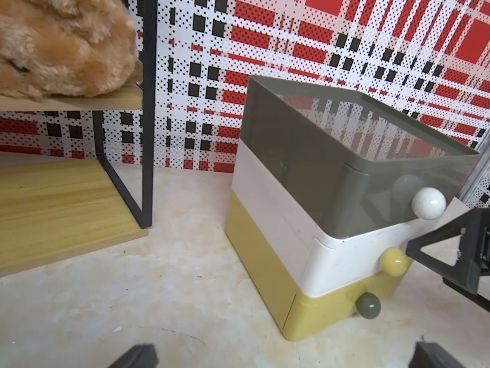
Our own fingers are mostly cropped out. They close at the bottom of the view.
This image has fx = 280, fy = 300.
**Question:** The drawer seen at [312, 212] left of the gripper? (Y/N)
**Answer:** N.

**Question:** How far does the TCP still need to travel forward to reach the level of the drawer seen at [312, 212] in millimeters? Just the number.
**Answer:** 155

